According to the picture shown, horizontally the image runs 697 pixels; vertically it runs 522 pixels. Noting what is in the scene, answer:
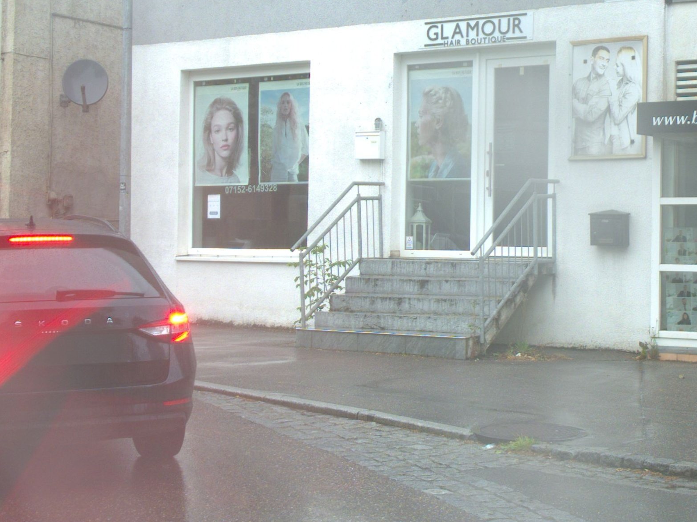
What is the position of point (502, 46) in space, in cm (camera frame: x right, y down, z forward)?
(171, -235, 1685)

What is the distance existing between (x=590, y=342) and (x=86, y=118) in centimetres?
982

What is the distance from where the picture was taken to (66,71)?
22.5m

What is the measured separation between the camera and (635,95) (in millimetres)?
15863

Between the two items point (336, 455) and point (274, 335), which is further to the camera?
point (274, 335)

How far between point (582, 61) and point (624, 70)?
1.72 ft

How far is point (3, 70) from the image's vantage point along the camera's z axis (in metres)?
22.2

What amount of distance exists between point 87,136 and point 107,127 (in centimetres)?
49

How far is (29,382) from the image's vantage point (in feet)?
26.7

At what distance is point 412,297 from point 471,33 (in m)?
3.07

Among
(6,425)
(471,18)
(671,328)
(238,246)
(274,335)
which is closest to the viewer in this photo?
(6,425)

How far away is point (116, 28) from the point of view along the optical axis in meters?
23.5

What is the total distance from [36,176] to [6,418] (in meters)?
14.3

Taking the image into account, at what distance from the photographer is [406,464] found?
945 cm

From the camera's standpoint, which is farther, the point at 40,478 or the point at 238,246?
the point at 238,246

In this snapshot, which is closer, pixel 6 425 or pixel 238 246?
pixel 6 425

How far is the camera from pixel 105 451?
8.17 meters

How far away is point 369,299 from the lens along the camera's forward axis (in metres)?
16.5

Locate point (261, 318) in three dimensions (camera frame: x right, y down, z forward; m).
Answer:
(-1.08, 0.71, 18.94)

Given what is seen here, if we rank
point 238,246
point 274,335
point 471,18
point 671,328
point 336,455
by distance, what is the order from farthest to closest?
point 238,246, point 274,335, point 471,18, point 671,328, point 336,455

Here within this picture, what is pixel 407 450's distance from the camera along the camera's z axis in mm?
10029

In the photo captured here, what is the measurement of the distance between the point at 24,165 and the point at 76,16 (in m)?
2.46

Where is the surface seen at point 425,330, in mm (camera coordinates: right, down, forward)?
(796, 709, 15726)
